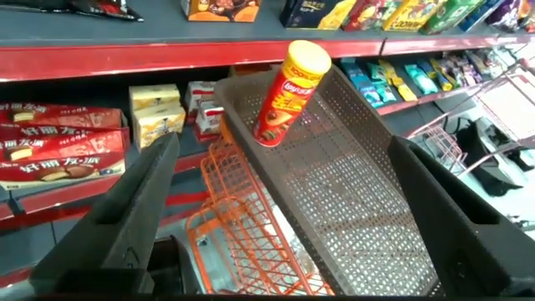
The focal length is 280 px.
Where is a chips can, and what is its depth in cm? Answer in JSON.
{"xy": [305, 67], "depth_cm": 39.6}
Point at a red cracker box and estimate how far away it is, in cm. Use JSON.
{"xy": [47, 155], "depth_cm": 56.4}
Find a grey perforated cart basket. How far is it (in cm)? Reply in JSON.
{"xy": [326, 172], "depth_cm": 58.6}
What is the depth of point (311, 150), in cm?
60.2
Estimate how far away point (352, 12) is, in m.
0.610
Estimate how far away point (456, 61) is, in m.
1.813
